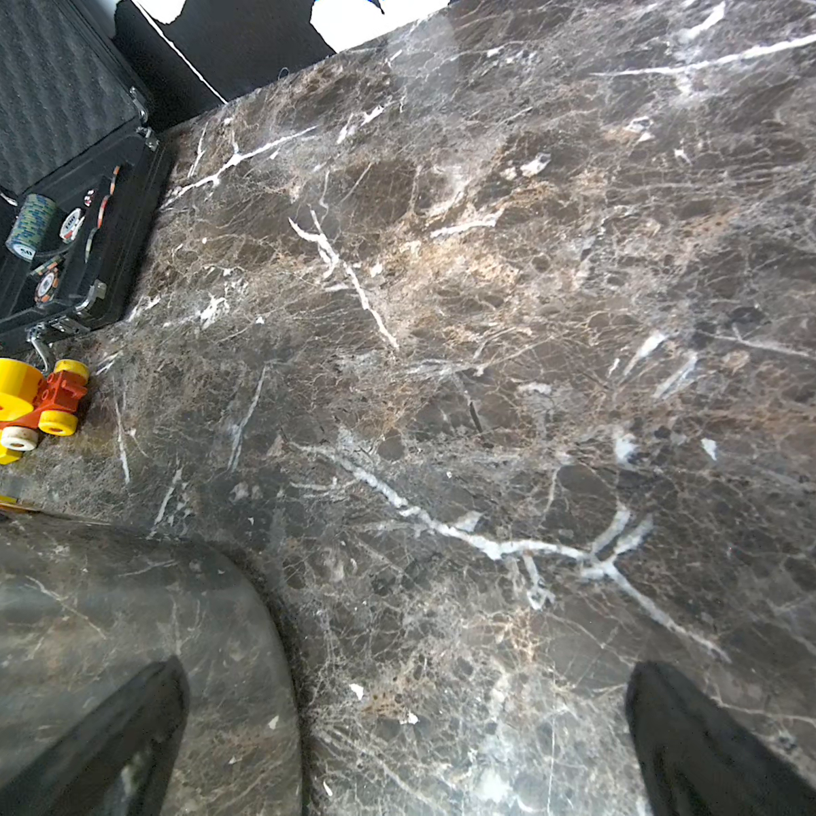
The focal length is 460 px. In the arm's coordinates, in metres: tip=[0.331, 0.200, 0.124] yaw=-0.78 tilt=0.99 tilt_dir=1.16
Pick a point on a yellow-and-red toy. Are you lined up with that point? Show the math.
Yellow-and-red toy: pixel (10, 395)
Where the gripper would land if lowered vertically: (538, 664)
Gap right in the image: about -0.401 m
Gap up in the image: about 0.181 m
Image right, in the arm's axes = (cos(yaw), sin(yaw)) = (cos(-0.78), sin(-0.78)) = (0.711, -0.703)
Image up, in the arm's axes = (-sin(yaw), cos(yaw)) = (0.703, 0.711)
Move = gap right * image right + gap up * image up = -0.401 * (0.711, -0.703) + 0.181 * (0.703, 0.711) = (-0.158, 0.411) m
New position = tip + move = (0.331, 0.200) + (-0.158, 0.411) = (0.173, 0.611) m
Distance to move = sqrt((-0.158)^2 + 0.411^2) = 0.440 m
Lined up (within 0.02 m)? 0.440 >= 0.02, so no
